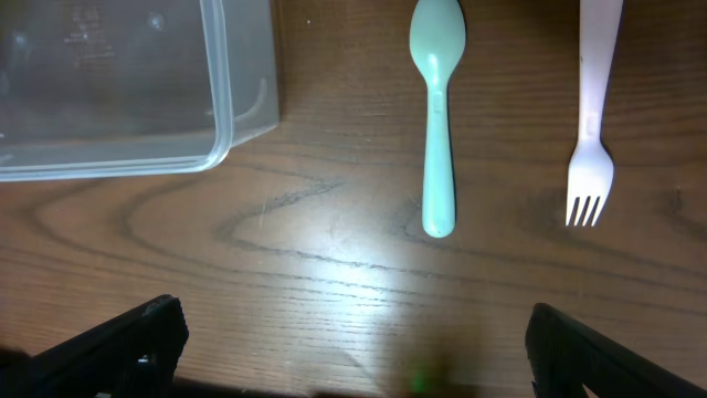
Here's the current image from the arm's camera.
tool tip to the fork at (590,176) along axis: 13.7 cm.
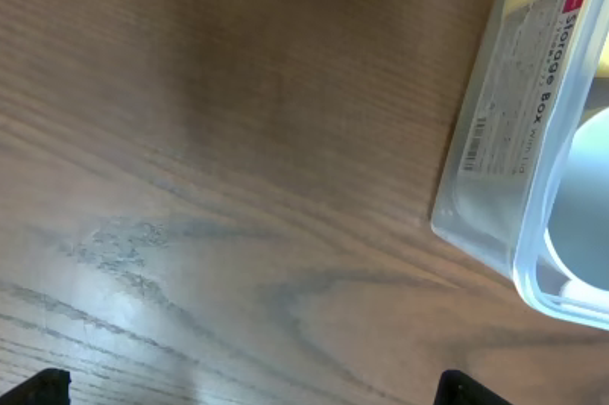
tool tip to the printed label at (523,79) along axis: 13.5 cm.
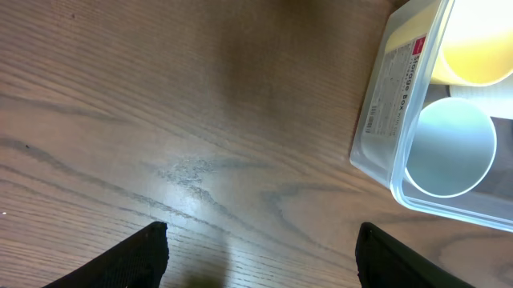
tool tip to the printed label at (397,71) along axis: 14.2 cm.
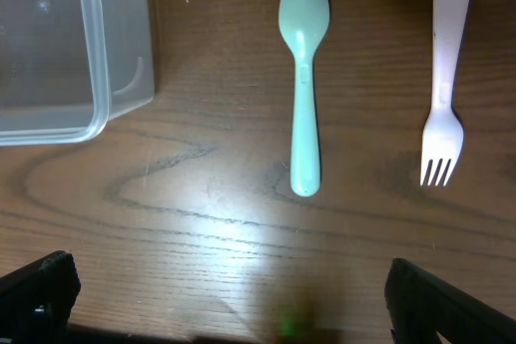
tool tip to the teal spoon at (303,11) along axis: 16.3 cm.
